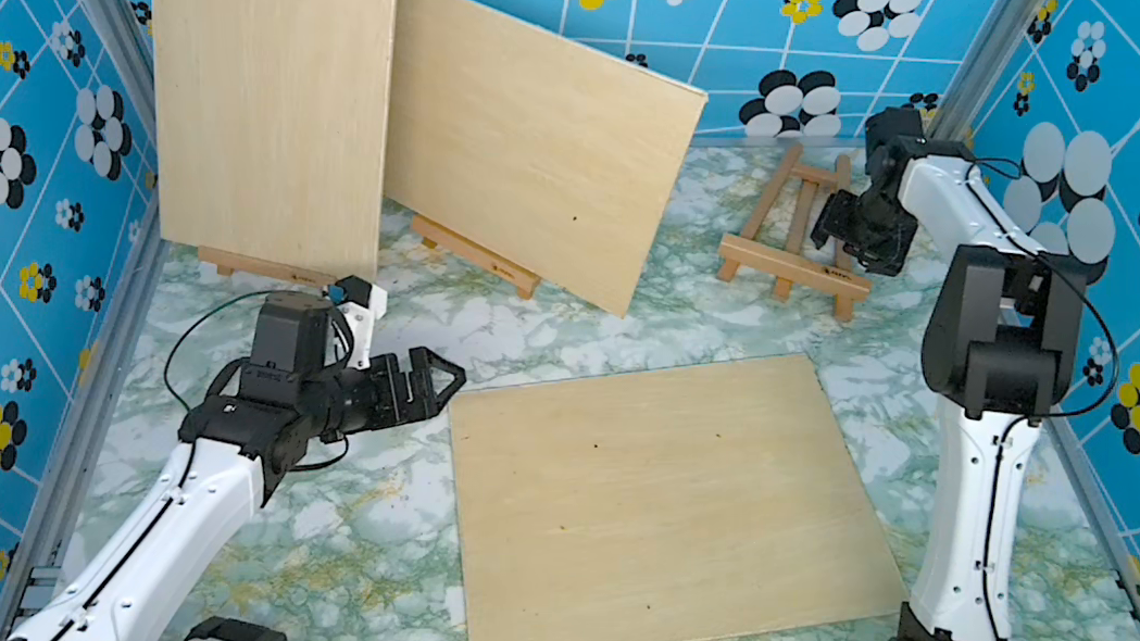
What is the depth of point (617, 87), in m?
0.868
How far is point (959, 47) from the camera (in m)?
1.143
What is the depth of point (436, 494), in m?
0.894
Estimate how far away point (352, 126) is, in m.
0.926
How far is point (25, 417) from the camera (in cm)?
90.9
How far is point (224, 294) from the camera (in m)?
1.058
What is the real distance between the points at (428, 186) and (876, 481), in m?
0.632
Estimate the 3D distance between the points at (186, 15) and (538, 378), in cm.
59.7
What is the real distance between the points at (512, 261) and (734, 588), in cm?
44.2
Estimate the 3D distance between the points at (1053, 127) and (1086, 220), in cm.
13.0
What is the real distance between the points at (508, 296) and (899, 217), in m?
0.477
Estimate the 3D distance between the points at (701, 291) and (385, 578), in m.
0.526
